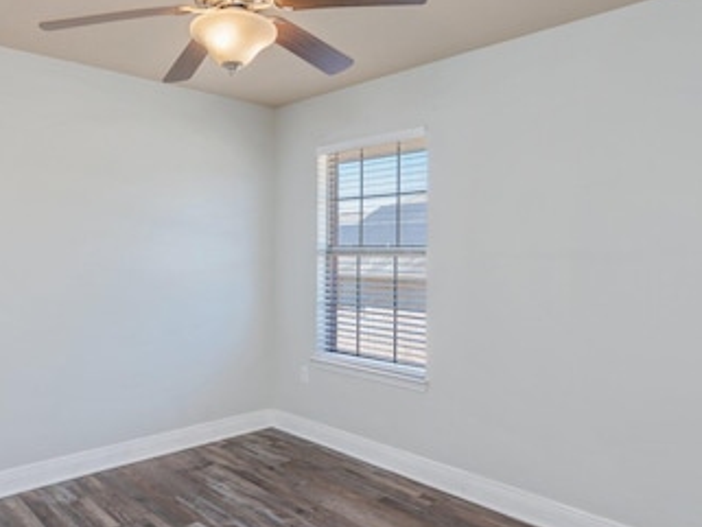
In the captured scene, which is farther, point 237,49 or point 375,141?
point 375,141

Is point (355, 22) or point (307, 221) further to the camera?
point (307, 221)

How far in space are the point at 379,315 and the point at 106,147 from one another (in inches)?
81.5

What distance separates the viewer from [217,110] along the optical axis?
4125 millimetres

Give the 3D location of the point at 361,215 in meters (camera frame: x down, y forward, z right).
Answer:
(-0.34, 4.15, 0.04)

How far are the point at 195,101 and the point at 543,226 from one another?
2.37m

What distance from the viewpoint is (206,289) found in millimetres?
4097

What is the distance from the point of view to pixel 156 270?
3786 millimetres

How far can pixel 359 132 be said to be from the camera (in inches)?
158

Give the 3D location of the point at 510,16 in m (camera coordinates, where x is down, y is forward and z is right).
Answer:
(-1.17, 2.93, 0.72)

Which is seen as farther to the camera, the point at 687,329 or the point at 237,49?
the point at 687,329

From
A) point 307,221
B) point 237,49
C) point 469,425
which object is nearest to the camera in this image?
point 237,49

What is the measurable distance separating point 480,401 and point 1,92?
313cm

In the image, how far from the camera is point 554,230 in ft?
10.4

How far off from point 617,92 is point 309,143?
6.72 ft

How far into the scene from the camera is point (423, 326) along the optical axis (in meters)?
3.77

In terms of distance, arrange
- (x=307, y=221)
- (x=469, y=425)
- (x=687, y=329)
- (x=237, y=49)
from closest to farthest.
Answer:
(x=237, y=49), (x=687, y=329), (x=469, y=425), (x=307, y=221)

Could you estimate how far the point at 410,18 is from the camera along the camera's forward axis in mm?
2871

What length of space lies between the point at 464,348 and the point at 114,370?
2.11 m

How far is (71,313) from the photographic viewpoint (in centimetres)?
335

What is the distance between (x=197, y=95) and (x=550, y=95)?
2.23 metres

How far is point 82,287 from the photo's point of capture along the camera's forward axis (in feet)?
11.2

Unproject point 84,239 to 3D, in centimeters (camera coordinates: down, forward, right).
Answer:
(-15, 340, -163)
